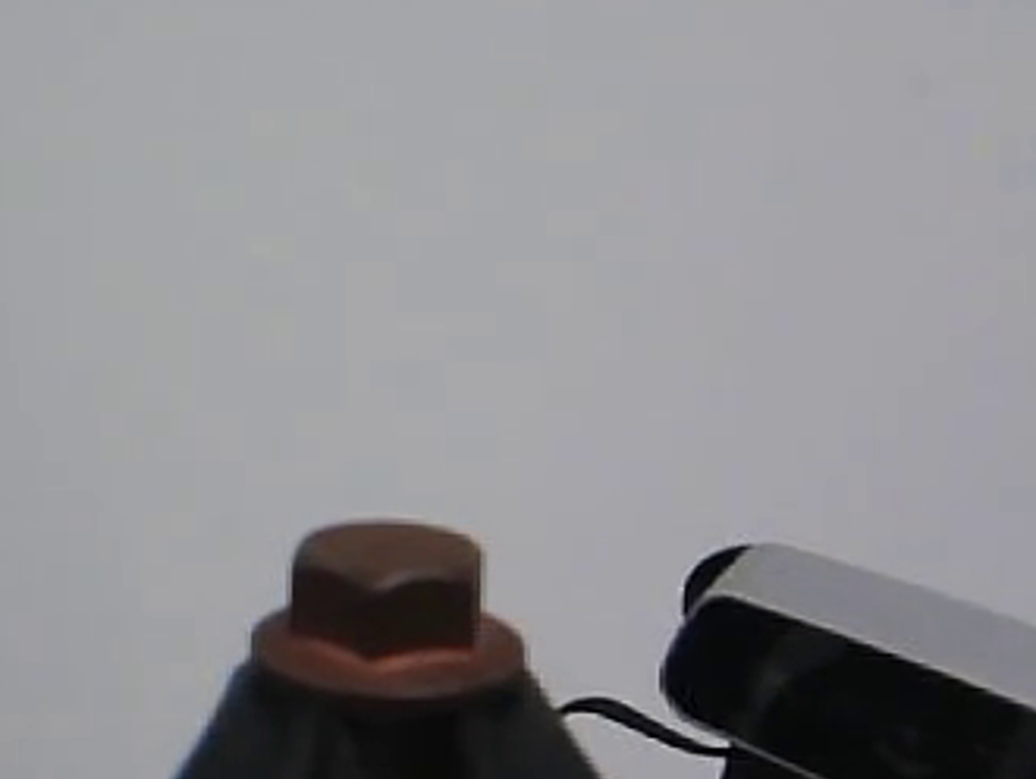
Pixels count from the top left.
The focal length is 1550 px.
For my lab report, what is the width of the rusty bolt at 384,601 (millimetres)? 14 millimetres.
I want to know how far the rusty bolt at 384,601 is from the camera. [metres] 0.107 metres.
